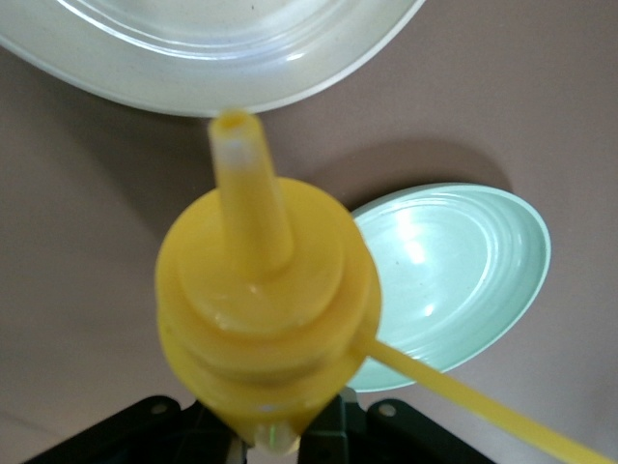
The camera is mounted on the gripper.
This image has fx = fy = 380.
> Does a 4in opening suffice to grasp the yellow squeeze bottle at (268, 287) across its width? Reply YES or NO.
YES
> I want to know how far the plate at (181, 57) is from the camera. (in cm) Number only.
15.2
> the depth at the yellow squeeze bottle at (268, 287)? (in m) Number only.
0.106
